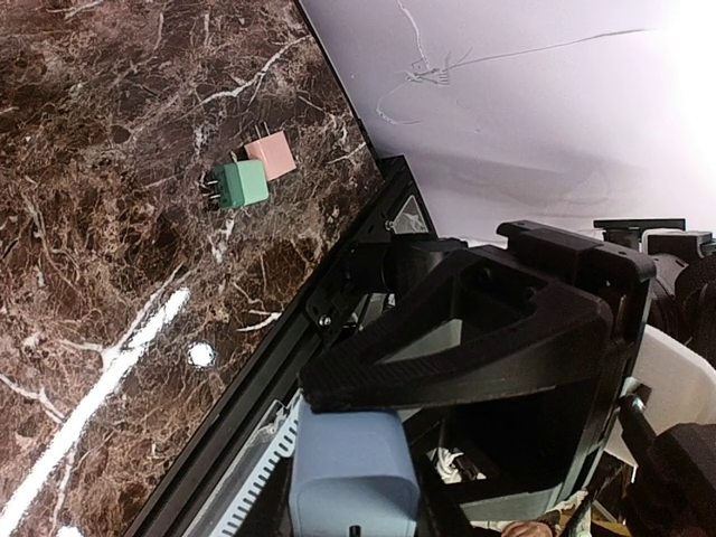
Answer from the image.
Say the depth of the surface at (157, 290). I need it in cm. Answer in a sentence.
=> From the viewpoint of this photo, the surface at (157, 290) is 29.6 centimetres away.
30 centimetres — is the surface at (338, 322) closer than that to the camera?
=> no
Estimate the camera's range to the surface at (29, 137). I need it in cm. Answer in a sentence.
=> From the viewpoint of this photo, the surface at (29, 137) is 20.3 centimetres away.
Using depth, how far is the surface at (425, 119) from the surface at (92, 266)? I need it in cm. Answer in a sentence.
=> The distance of the surface at (425, 119) from the surface at (92, 266) is about 46.9 centimetres.
